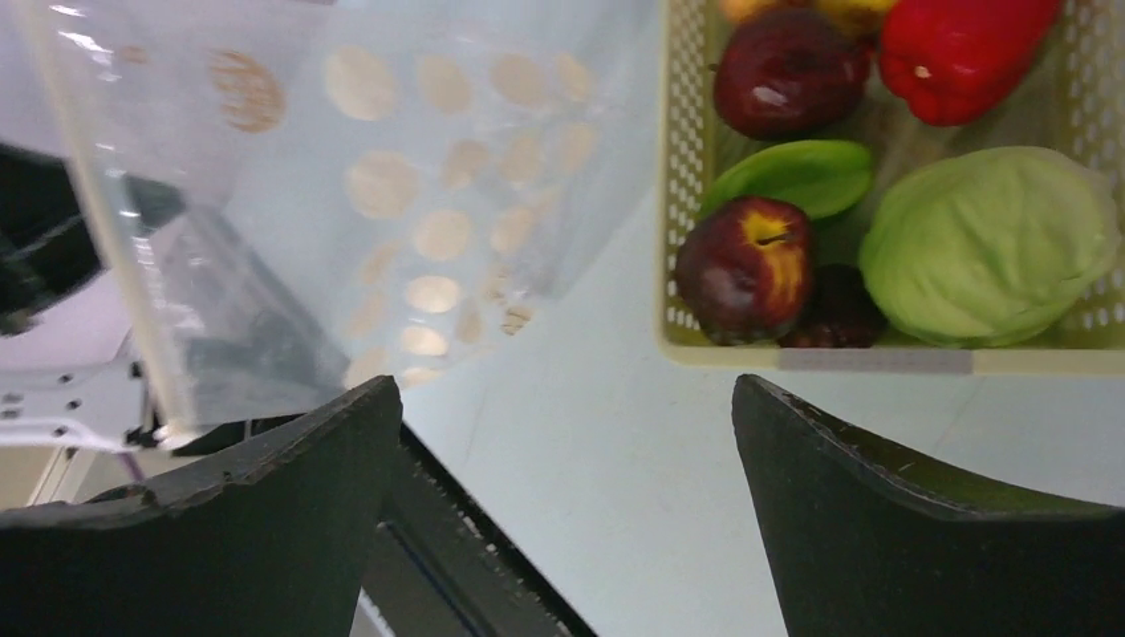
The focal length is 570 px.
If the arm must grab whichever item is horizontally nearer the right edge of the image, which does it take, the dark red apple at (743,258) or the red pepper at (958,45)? the red pepper
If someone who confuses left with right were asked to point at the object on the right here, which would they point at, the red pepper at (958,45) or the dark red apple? the dark red apple
